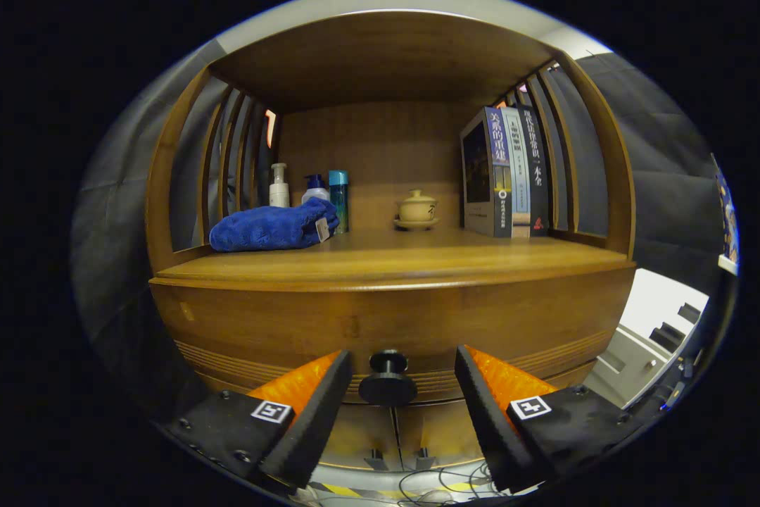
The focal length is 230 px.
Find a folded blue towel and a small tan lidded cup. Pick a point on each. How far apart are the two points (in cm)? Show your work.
Folded blue towel: at (274, 227), depth ≈ 26.6 cm
Small tan lidded cup: at (418, 208), depth ≈ 44.1 cm
Difference in the image plane ≈ 21.0 cm
Depth difference = 44.1 - 26.6 = 17.5 cm
Straight-line distance = √(difference in the image plane² + depth difference²) = √(21.0² + 17.5²) = 27.3 cm
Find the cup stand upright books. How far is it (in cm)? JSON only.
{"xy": [507, 172], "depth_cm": 31.7}
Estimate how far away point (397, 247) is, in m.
0.268
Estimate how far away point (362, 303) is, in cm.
14.9
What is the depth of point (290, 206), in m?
0.517
